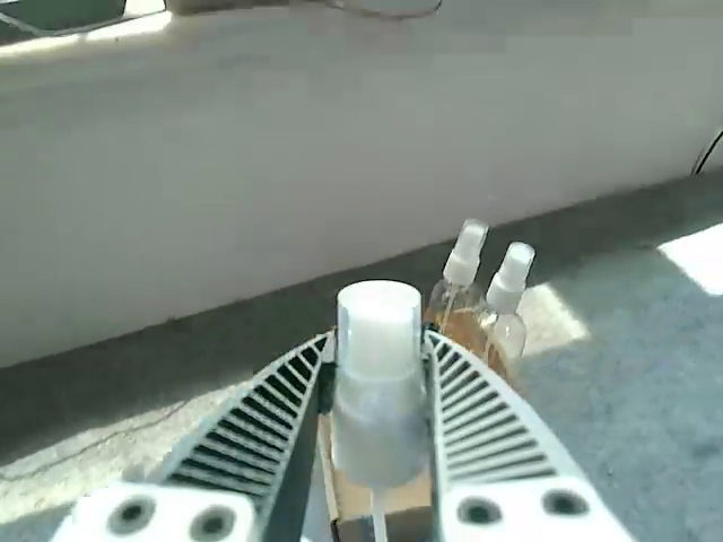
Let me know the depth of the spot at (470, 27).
0.437 metres

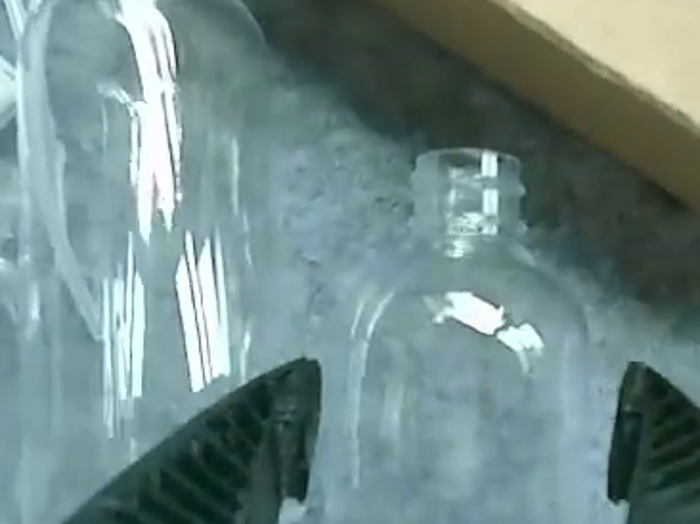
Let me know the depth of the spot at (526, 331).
0.161 metres

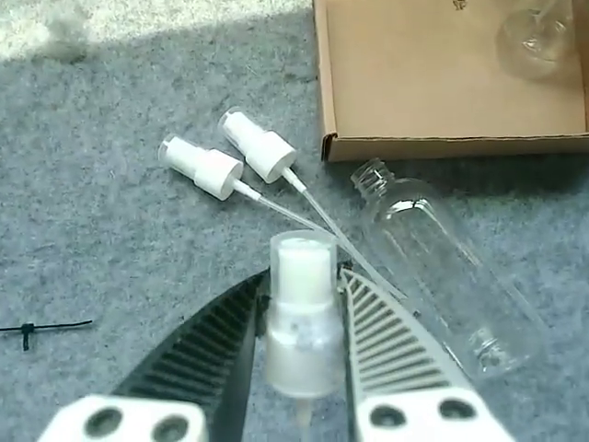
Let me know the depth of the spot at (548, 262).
0.217 metres

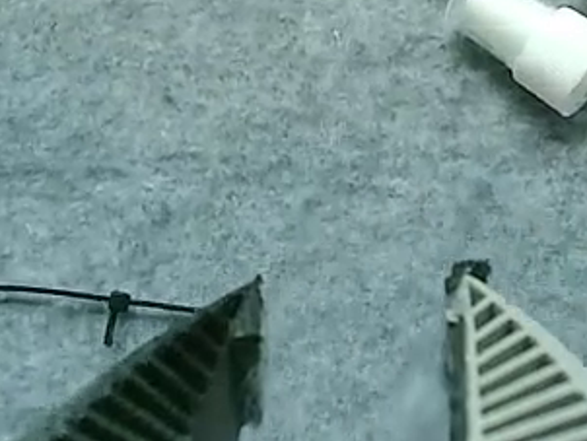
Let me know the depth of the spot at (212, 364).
0.119 metres

